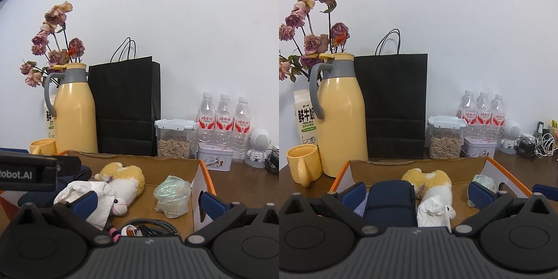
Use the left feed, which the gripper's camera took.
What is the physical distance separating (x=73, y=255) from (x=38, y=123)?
39.24 inches

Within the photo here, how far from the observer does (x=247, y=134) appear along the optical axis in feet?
1.428

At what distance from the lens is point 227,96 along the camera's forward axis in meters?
0.458

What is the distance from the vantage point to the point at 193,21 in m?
0.451

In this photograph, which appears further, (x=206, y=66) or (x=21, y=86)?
(x=21, y=86)

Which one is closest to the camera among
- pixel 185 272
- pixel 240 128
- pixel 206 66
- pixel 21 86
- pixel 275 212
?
pixel 185 272

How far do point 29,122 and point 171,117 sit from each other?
0.888m

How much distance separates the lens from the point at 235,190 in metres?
0.311

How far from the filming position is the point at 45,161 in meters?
0.096

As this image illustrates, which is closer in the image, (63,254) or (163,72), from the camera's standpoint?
(63,254)

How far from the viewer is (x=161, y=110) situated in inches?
21.56

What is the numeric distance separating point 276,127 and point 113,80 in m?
0.611

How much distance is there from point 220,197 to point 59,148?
451 mm

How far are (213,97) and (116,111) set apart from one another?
0.336 m

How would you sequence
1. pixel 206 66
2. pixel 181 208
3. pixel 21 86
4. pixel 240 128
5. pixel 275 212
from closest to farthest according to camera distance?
pixel 275 212, pixel 181 208, pixel 240 128, pixel 206 66, pixel 21 86

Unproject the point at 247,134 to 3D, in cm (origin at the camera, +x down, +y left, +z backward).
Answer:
(-2.6, -34.9, -43.5)

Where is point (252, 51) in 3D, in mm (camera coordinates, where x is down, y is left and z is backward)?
(-333, -395, -405)

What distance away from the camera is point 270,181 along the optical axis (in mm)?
332

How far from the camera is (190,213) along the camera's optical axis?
0.243 m

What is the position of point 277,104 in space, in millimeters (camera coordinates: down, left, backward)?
(-146, -496, -412)

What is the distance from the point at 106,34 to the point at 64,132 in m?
0.466

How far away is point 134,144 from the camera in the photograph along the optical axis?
510mm
